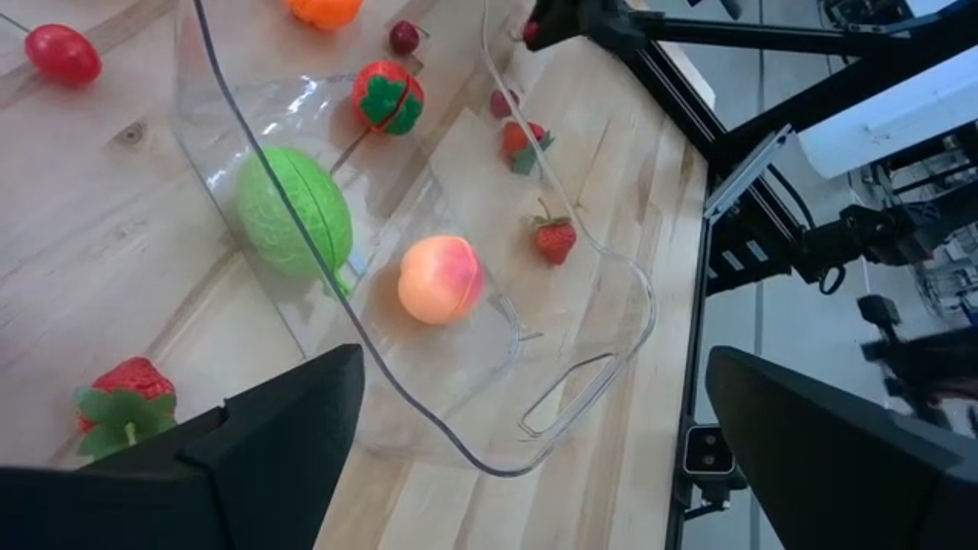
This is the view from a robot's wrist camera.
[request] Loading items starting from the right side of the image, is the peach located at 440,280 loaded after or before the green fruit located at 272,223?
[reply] Before.
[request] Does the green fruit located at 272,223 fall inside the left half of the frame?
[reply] Yes.
